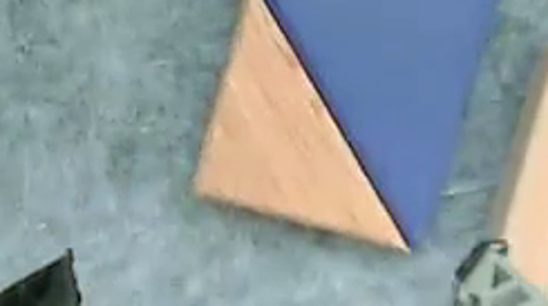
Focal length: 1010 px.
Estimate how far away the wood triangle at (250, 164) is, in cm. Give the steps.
Real size ~ 2.3 cm
Edge pixels: (200, 194), (331, 117)
Size in pixels = sqrt((331 - 200)**2 + (194 - 117)**2) = 152 px
Distance from the camera = focal length * real size / size in pixels = 1010 * 2.3 / 152 = 15.3 cm
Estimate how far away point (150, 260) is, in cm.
16.8
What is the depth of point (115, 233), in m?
0.17
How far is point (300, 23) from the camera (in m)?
0.15
